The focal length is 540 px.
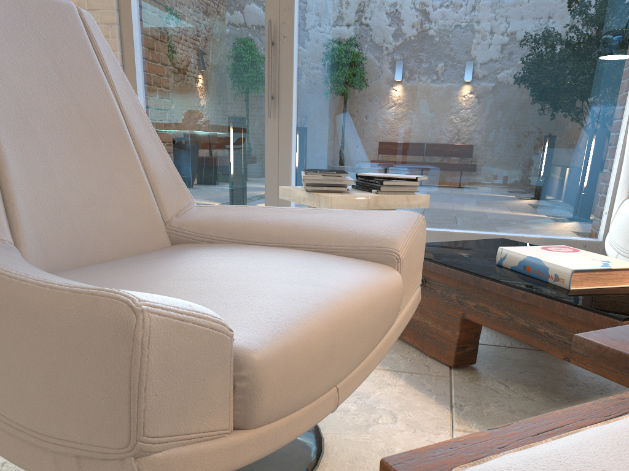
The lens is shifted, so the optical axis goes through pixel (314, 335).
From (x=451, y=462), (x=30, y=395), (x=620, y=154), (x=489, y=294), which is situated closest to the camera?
(x=451, y=462)

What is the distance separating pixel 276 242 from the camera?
4.54 feet

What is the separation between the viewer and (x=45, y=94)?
1194mm

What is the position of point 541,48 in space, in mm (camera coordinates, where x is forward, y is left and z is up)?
(2846, -1206, 1525)

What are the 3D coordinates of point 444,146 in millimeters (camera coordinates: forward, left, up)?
(3104, -753, 1097)

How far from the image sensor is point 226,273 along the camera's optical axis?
3.51 ft

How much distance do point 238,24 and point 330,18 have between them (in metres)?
0.56

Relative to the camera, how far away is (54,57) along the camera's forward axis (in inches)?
48.6

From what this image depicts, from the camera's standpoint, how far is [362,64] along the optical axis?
306 centimetres

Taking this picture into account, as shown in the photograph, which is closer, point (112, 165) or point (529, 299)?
point (112, 165)

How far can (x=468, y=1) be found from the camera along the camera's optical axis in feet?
9.36

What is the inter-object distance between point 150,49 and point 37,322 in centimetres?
327

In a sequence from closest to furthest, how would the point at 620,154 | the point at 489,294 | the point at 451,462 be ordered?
the point at 451,462, the point at 489,294, the point at 620,154

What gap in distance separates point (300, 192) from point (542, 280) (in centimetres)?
116

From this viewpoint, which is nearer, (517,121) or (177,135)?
(517,121)

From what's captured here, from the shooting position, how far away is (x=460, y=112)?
3.03m

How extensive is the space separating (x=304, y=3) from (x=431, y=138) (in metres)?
1.04

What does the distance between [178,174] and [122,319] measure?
1020mm

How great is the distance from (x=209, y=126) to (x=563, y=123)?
2077 millimetres

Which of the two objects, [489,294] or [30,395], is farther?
[489,294]

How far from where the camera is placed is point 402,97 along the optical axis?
10.1 ft

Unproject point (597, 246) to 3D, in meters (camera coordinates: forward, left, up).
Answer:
(3.04, -1.60, 0.50)

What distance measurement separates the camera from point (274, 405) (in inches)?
32.3
